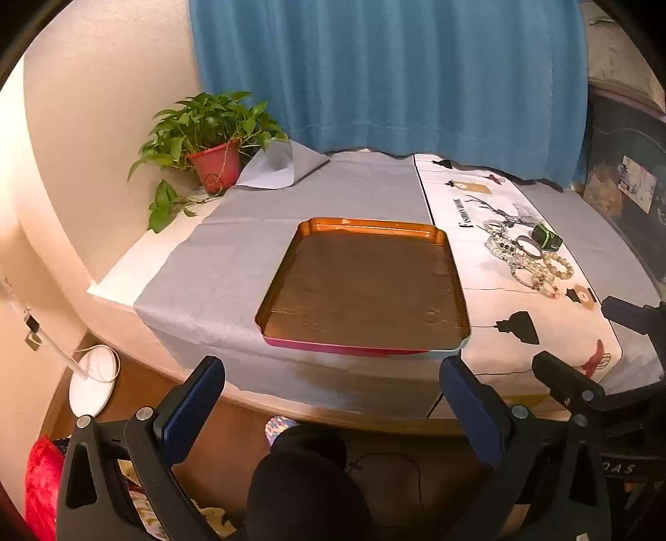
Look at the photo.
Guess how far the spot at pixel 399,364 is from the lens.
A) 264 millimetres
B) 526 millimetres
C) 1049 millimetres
A) 264 millimetres
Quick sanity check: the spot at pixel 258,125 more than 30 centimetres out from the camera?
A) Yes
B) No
A) Yes
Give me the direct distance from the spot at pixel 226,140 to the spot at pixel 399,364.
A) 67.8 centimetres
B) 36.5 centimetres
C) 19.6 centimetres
A) 67.8 centimetres
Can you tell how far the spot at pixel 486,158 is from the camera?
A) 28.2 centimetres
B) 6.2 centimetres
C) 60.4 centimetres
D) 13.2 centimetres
C) 60.4 centimetres
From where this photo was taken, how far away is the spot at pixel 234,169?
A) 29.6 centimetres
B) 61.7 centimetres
B) 61.7 centimetres
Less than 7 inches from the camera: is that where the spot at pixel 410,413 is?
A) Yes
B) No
B) No
